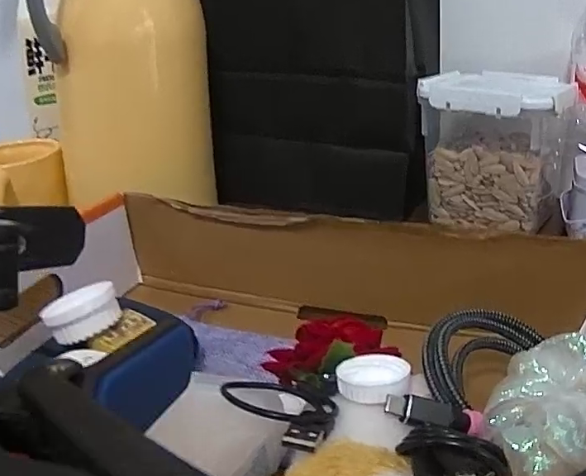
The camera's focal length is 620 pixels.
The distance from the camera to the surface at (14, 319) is 33.1 centimeters.
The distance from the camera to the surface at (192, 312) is 40.3 centimeters.
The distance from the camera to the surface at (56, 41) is 44.7 centimeters.
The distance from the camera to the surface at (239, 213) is 39.3 centimeters.
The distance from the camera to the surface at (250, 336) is 36.1 centimeters.
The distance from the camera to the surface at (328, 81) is 53.1 centimeters.
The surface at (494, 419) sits 19.7 centimeters from the camera.
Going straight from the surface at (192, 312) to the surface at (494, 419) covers 24.6 centimeters.
